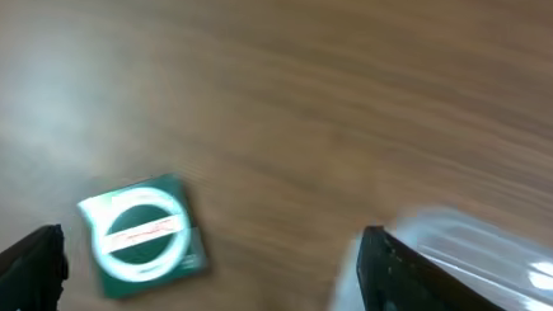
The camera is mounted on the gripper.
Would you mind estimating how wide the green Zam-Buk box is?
approx. 2.5 inches
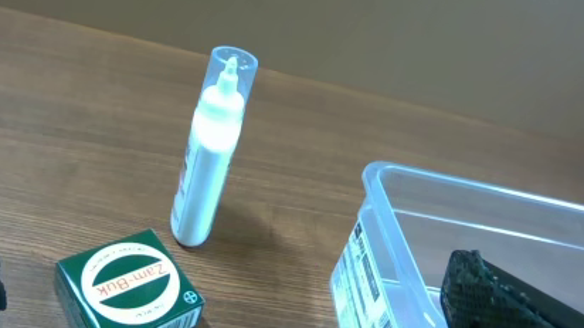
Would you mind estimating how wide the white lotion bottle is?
approx. 1.1 inches
